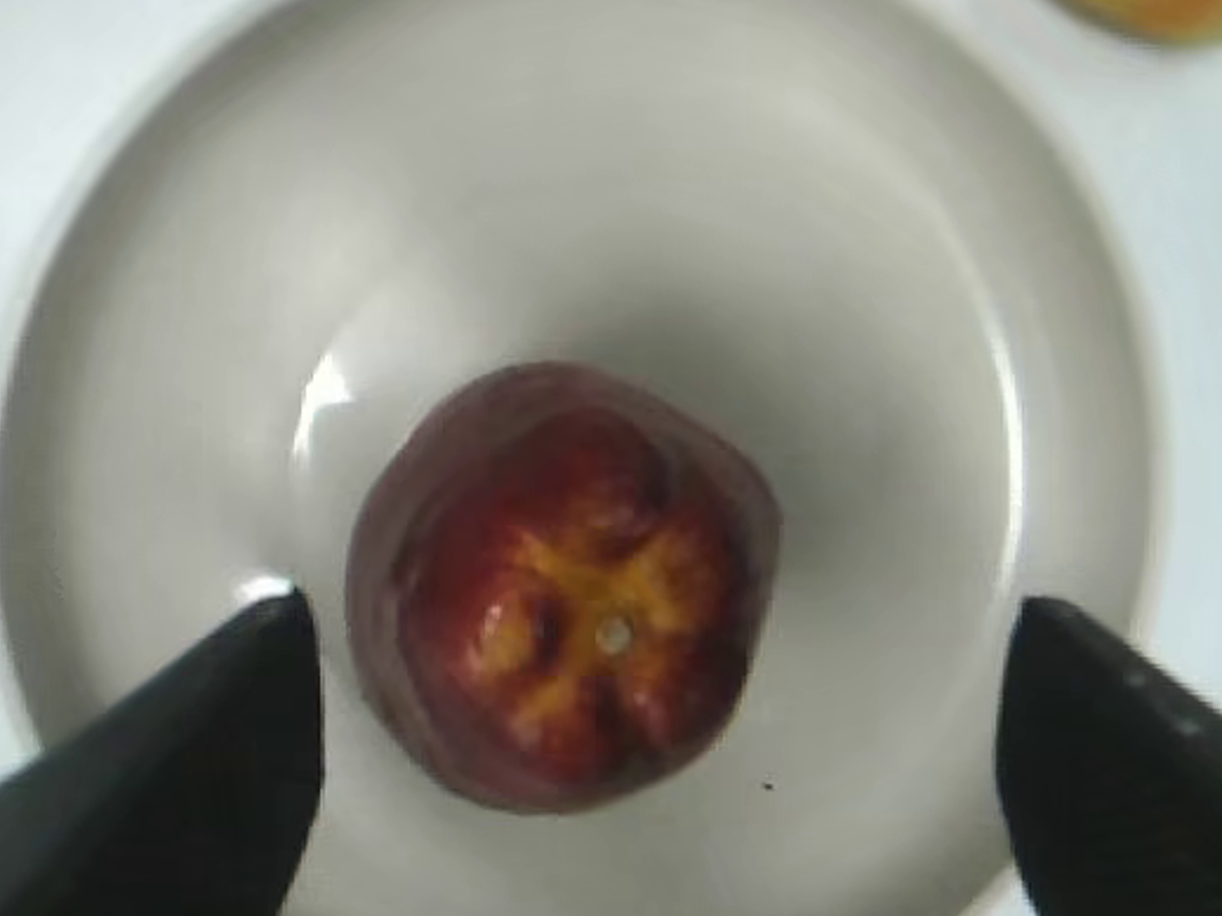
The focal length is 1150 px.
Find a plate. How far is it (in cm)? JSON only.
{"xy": [895, 269], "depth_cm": 27.3}
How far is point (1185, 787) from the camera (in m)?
0.085
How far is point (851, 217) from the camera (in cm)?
27.1
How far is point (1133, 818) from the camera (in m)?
0.093
